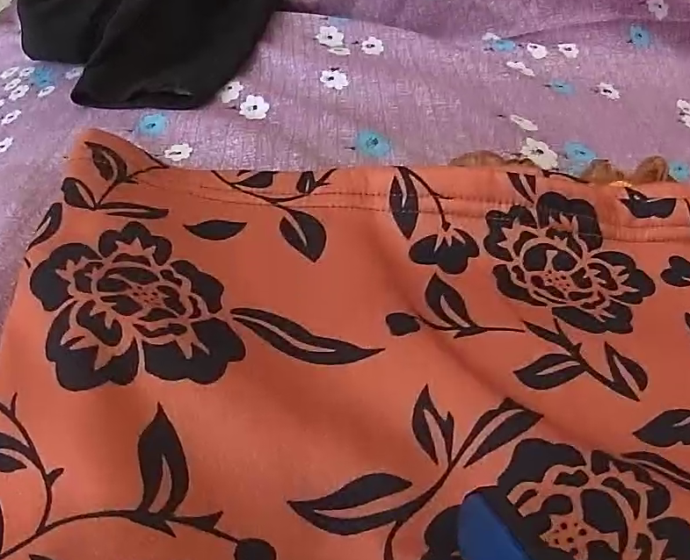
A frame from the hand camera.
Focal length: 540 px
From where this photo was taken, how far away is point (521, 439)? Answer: 13.9 centimeters
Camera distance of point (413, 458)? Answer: 14.0 centimeters
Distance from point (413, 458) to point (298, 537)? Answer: 3.7 centimeters
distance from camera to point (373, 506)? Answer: 12.8 centimeters
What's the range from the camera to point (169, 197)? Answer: 21.5 centimeters
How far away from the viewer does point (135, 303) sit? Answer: 16.2 centimeters
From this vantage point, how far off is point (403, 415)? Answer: 15.1 centimeters
